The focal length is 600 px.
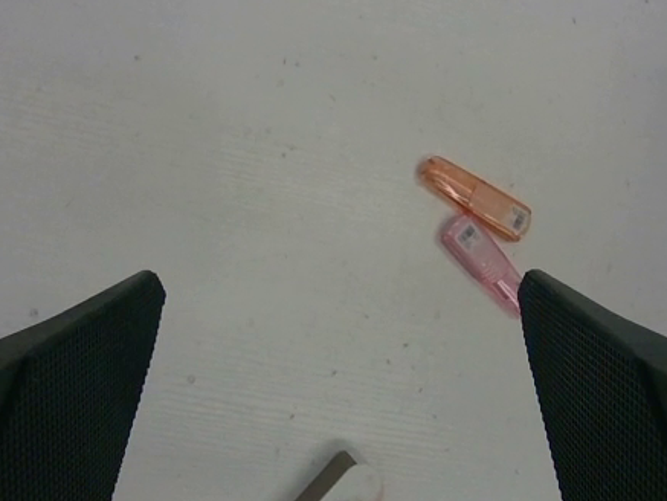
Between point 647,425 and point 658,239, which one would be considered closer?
point 647,425

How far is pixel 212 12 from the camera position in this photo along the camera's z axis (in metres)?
0.36

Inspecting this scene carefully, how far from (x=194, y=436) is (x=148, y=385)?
4.0 centimetres

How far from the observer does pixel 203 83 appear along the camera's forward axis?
356 millimetres

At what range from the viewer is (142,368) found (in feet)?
0.48

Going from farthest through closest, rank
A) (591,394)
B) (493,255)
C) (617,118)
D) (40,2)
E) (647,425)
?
(617,118) → (493,255) → (40,2) → (591,394) → (647,425)

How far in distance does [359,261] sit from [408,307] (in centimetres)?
4.5

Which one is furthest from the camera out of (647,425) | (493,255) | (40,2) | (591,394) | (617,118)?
(617,118)

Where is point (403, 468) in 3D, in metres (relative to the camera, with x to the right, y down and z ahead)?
(0.046, 0.140, 0.389)

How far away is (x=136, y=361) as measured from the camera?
14.0 centimetres

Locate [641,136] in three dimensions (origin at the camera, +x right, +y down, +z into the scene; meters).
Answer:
(0.238, -0.087, 0.440)

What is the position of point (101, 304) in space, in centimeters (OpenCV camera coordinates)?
(-4.7, 1.1, 12.5)

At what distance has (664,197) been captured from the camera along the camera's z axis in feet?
1.46

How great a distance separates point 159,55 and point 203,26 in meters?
0.03

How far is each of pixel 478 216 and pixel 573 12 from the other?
17.8 cm

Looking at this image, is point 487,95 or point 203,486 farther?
point 487,95

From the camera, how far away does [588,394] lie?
0.11 metres

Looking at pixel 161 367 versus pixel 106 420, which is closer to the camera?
pixel 106 420

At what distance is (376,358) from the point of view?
0.38 meters

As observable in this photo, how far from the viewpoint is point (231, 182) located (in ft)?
1.18

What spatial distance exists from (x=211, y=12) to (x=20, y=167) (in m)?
0.14

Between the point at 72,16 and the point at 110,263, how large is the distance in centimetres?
14.2

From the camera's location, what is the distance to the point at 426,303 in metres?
0.39
